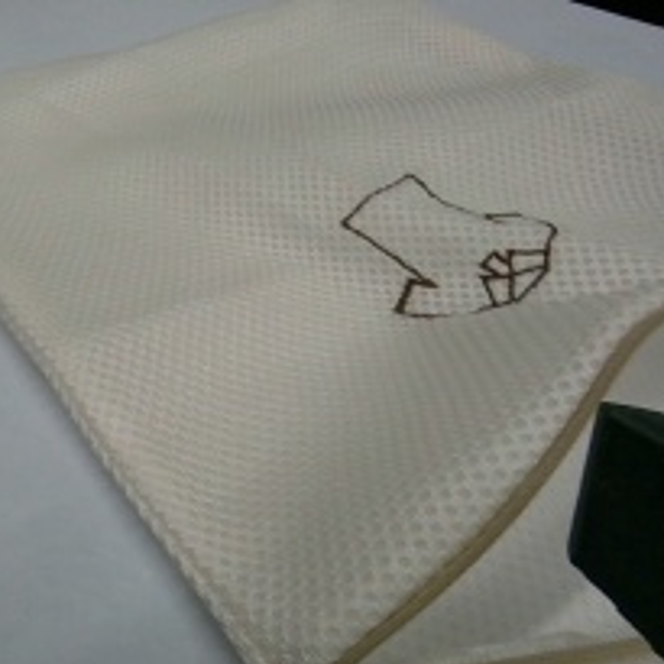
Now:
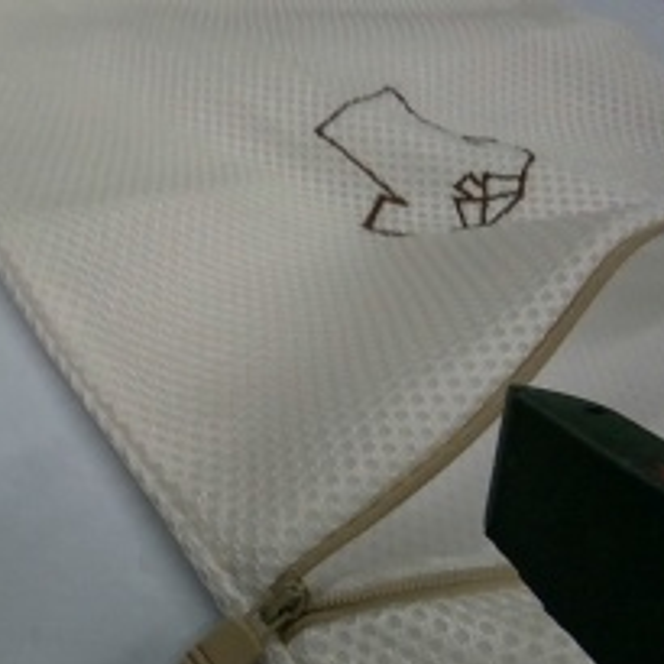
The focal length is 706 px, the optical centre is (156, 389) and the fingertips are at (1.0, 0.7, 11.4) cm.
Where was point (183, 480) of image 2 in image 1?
[231, 583]
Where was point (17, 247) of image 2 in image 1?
[71, 368]
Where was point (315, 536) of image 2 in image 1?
[355, 634]
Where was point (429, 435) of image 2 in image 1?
[459, 529]
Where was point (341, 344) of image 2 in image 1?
[377, 435]
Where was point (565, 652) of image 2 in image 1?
out of view
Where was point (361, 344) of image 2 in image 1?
[395, 438]
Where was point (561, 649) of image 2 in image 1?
out of view
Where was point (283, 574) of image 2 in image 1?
out of view
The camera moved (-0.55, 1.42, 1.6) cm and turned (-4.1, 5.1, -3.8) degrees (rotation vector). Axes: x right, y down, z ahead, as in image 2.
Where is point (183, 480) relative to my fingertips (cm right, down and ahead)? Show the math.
Match in image 1: (231, 583)
Lens distortion: small
Corrected for the turn = (231, 583) rotated by (4.1, -5.1, 3.8) degrees = (156, 531)
Disparity in y = 531 − 480 = 51 px
Pixels from centre = 531 − 389 = 142 px
Depth = (focal length × move down − pixels from centre × move ahead) / disparity = (706 × 1.42 − 142 × 1.6) / 51 = (1002.52 − 227.2) / 51 = 775.32 / 51 = 15.2 cm
Right of the camera = (x − centre x) × depth / focal length = (183 − 156) × 15.2 / 706 = 0.6 cm
Down from the camera = (y − centre y) × depth / focal length = (480 − 389) × 15.2 / 706 = 2.0 cm
Offset = (right, down, depth) − fingertips = (0.6, 2.0, 15.2) − (1.0, 0.7, 11.4) = (-0.4, 1.3, 3.8) cm
Is that point where the fingertips would close? no
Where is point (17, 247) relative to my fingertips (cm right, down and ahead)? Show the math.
Match in image 1: (71, 368)
Lens distortion: small
Corrected for the turn = (71, 368) rotated by (4.1, -5.1, 3.8) degrees = (9, 309)
Disparity in y = 309 − 247 = 62 px
Pixels from centre = 309 − 389 = -80 px
Depth = (focal length × move down − pixels from centre × move ahead) / disparity = (706 × 1.42 − (-80) × 1.6) / 62 = (1002.52 − (-128)) / 62 = 1130.52 / 62 = 18.2 cm
Right of the camera = (x − centre x) × depth / focal length = (17 − 156) × 18.2 / 706 = -3.6 cm
Down from the camera = (y − centre y) × depth / focal length = (247 − 389) × 18.2 / 706 = -3.7 cm
Offset = (right, down, depth) − fingertips = (-3.6, -3.7, 18.2) − (1.0, 0.7, 11.4) = (-4.6, -4.4, 6.8) cm
Is that point where the fingertips would close? no
